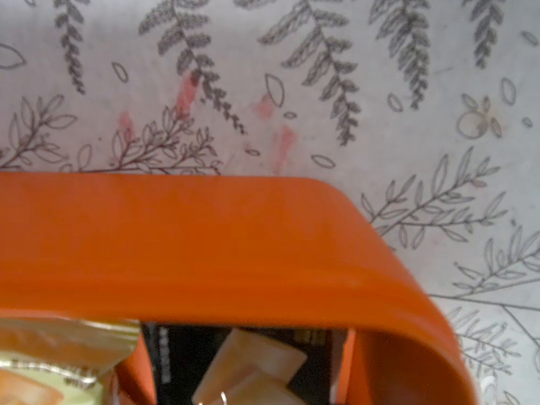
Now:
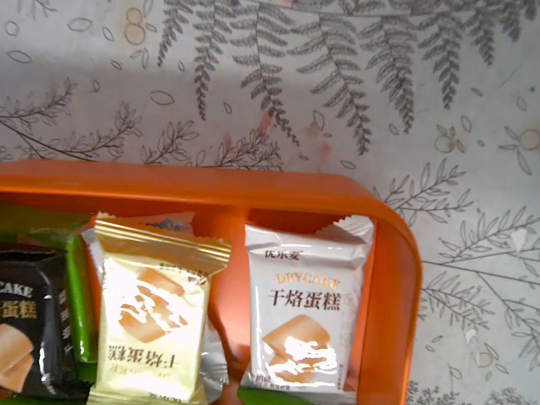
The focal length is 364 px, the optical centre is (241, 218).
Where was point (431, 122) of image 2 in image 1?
[454, 90]
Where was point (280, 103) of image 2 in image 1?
[210, 62]
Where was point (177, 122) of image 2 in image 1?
[36, 98]
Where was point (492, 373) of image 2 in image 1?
out of view
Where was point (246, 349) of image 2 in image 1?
out of view
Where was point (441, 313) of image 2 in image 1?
hidden
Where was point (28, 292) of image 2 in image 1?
out of view
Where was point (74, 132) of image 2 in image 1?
out of view
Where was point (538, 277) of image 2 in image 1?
out of view
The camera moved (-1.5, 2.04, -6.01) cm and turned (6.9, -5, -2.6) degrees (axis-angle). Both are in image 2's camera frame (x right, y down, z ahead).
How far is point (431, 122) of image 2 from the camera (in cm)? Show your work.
Match in image 1: (454, 90)
Lens distortion: small, but non-square pixels can throw off triangulation
Depth by eye ≈ 15.2 cm
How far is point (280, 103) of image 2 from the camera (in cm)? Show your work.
Match in image 1: (210, 62)
Lens distortion: small, but non-square pixels can throw off triangulation
Depth by eye ≈ 15.6 cm
